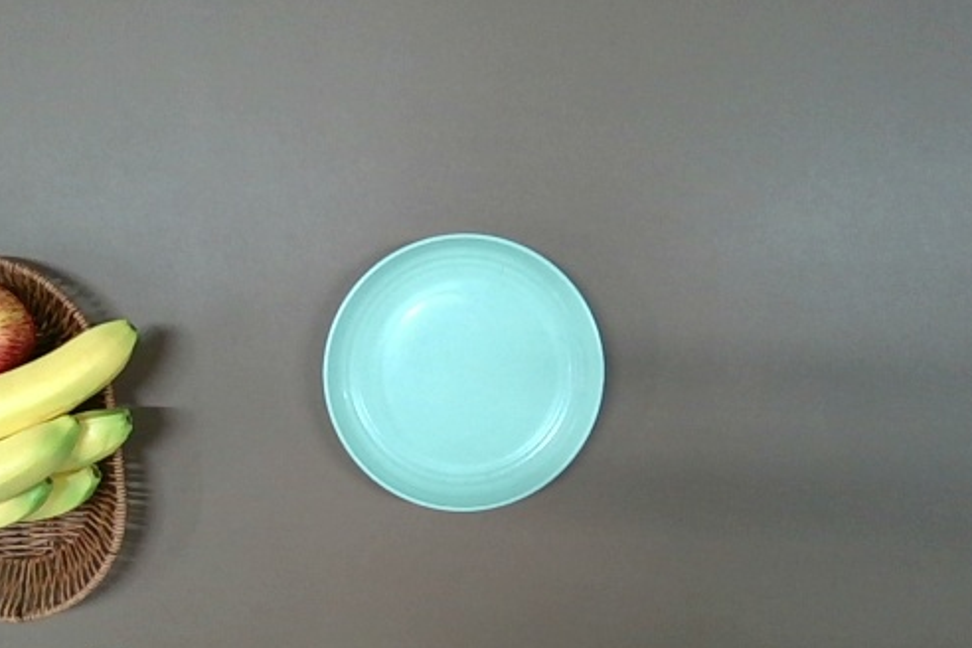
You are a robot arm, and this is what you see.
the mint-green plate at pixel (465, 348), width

Approximately 19.8 cm

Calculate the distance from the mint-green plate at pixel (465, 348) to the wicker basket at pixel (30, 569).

Approximately 38.2 cm

